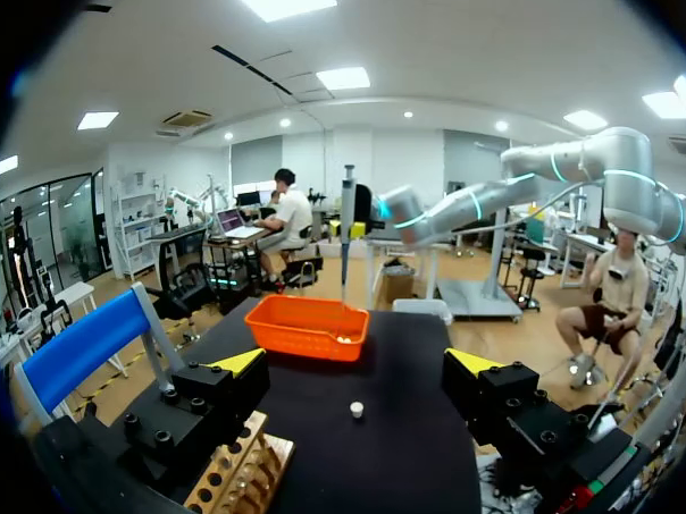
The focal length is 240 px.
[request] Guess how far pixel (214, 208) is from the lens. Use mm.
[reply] ~2681 mm
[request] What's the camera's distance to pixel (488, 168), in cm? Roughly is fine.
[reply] ~446 cm
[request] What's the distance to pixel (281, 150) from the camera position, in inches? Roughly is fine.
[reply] ~211 in
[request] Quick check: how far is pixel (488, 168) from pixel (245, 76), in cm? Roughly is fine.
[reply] ~504 cm
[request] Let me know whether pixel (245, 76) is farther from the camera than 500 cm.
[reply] no
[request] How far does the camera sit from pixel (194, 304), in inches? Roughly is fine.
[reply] ~55 in
